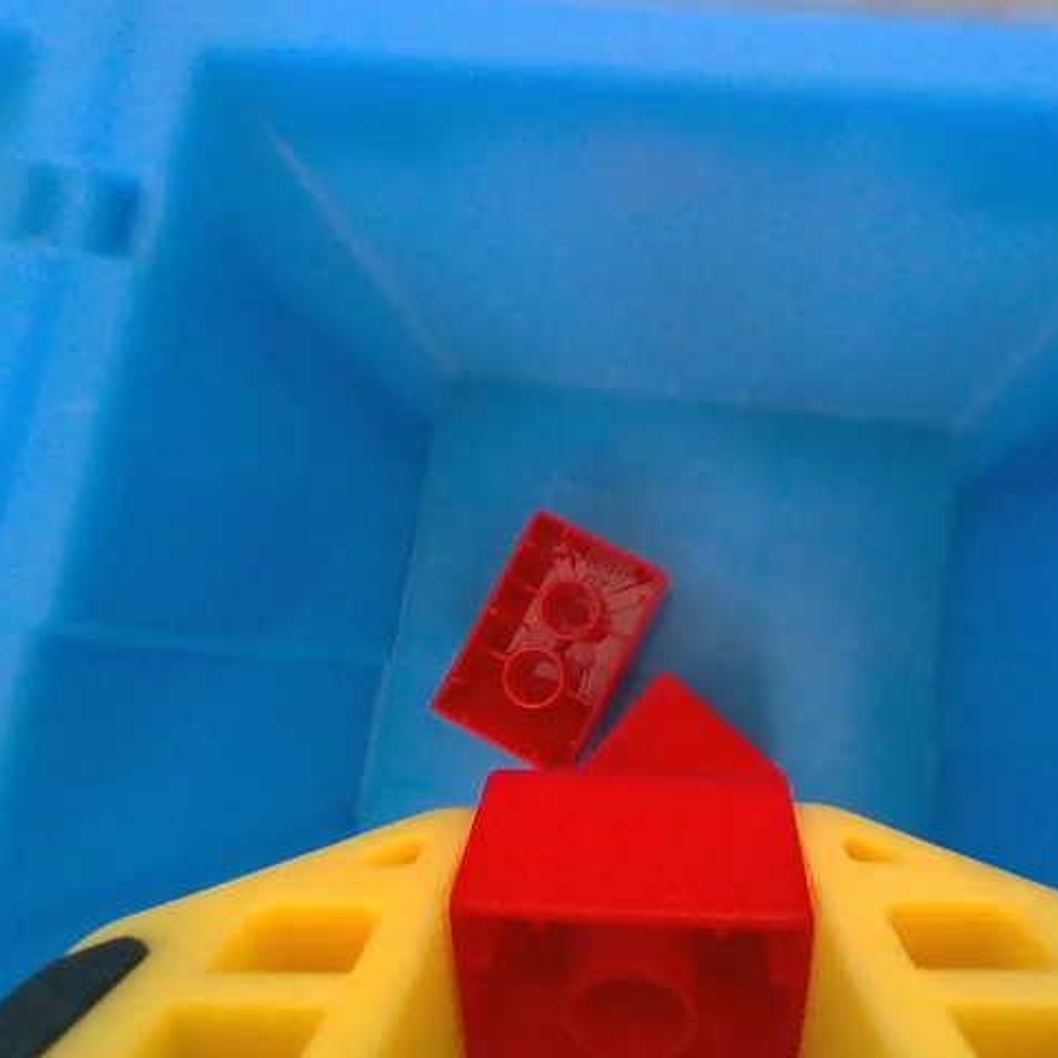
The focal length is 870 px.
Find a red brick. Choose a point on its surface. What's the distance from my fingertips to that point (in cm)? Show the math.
Where the fingertips would meet: pixel (628, 852), depth ≈ 9.4 cm
Red brick: pixel (633, 871), depth ≈ 7.5 cm
Ahead = object depth − fingertip depth = 7.5 − 9.4 = -1.9 cm
Right of the fingertips ≈ 0.0 cm
Down from the fingertips ≈ -0.5 cm
Straight-line distance = √(ahead² + right² + down²) = √((-1.9)² + 0.0² + (-0.5)²) = 2.0 cm
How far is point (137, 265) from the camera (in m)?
0.11
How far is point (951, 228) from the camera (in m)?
0.12
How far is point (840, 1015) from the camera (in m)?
0.07
